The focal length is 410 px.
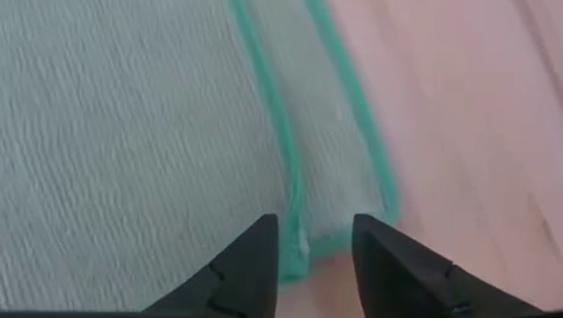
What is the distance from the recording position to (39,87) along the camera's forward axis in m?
0.12

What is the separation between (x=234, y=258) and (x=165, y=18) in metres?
0.09

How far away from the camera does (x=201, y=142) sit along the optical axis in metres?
0.13

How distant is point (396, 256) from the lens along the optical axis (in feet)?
0.26

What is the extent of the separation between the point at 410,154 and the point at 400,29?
45 millimetres

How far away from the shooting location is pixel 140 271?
0.396 feet

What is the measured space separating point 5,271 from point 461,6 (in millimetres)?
175

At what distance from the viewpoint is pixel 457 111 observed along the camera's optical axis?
0.14 metres

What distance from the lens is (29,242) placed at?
0.12 metres

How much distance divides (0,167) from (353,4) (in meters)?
0.13

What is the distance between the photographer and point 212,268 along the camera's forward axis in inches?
2.80

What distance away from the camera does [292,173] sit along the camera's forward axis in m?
0.13

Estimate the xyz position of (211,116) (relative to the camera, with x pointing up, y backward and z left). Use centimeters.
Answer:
(1.4, -13.0, 2.3)

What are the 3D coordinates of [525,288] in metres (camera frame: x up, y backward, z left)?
(-0.044, -0.136, -0.082)

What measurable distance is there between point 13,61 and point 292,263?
0.11 m

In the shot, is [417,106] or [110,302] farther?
[417,106]

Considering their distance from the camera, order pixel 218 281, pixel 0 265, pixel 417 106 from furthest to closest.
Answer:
pixel 417 106, pixel 0 265, pixel 218 281

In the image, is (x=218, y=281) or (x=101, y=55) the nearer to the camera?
(x=218, y=281)

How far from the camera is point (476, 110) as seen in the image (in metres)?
0.14

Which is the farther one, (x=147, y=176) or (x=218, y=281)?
(x=147, y=176)

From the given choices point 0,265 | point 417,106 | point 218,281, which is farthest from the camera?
point 417,106

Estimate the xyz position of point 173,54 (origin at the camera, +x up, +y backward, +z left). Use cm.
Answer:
(3.4, -13.1, 3.5)
